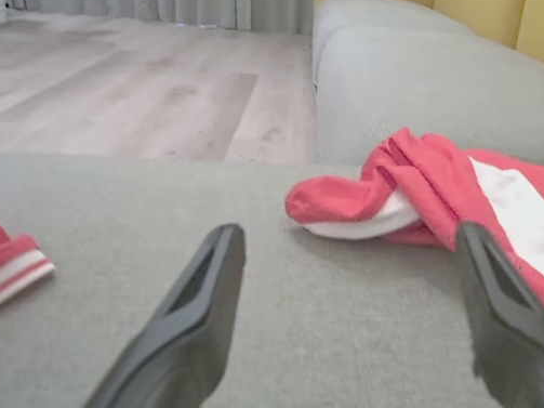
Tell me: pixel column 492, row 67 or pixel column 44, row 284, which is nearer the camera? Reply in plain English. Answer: Pixel column 44, row 284 is in front.
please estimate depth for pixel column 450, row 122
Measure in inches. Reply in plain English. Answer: The depth is 28.1 inches.
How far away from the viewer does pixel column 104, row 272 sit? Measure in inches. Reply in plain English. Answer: Around 12.3 inches.
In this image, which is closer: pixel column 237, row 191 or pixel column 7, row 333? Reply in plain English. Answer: Pixel column 7, row 333 is the nearer one.
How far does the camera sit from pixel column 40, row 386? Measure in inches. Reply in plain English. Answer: The depth is 9.4 inches.
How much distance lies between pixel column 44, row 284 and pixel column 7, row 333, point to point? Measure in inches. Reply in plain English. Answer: My estimate is 1.6 inches.
